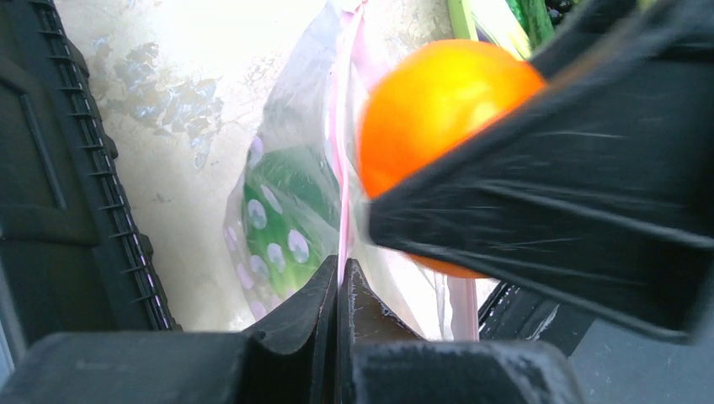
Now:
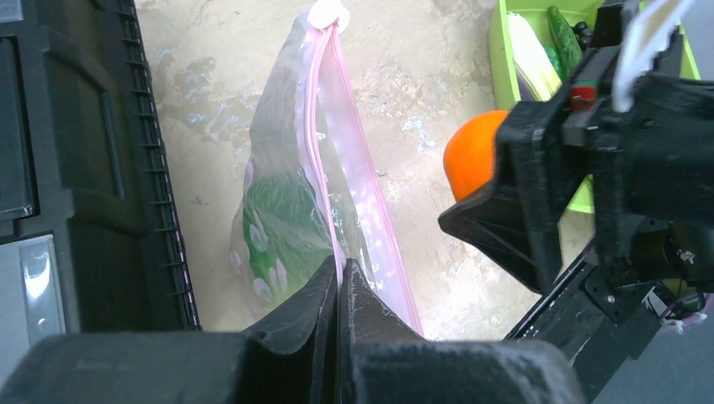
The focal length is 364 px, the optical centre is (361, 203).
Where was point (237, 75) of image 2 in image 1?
[183, 59]
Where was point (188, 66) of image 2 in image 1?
[128, 54]
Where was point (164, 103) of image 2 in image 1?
[108, 98]
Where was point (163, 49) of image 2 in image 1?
[98, 38]
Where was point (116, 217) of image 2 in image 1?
[58, 229]
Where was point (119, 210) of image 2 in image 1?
[61, 222]
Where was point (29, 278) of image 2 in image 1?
out of view
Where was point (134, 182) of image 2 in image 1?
[77, 188]
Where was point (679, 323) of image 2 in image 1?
hidden
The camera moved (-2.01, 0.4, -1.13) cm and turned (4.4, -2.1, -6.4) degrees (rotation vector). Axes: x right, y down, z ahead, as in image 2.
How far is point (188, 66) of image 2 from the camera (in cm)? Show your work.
Same point in image 1: (128, 54)
Lens distortion: small
Corrected for the turn = (128, 54) rotated by (-4.4, 2.1, 6.4) degrees = (168, 66)
Parallax in x = 168 - 188 = -20 px
Pixels from centre = 168 - 361 = -193 px
Depth = (focal length · move right - pixels from centre · move ahead) / parallax = (364 · (-2.01) - (-193) · (-1.13)) / (-20) = (-731.64 - 218.09) / (-20) = -949.73 / (-20) = 47.5 cm
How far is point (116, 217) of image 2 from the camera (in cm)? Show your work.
Same point in image 1: (58, 229)
Lens distortion: small
Corrected for the turn = (58, 229) rotated by (-4.4, 2.1, 6.4) degrees = (76, 224)
Parallax in x = 76 - 116 = -40 px
Pixels from centre = 76 - 361 = -285 px
Depth = (focal length · move right - pixels from centre · move ahead) / parallax = (364 · (-2.01) - (-285) · (-1.13)) / (-40) = (-731.64 - 322.05) / (-40) = -1053.69 / (-40) = 26.3 cm
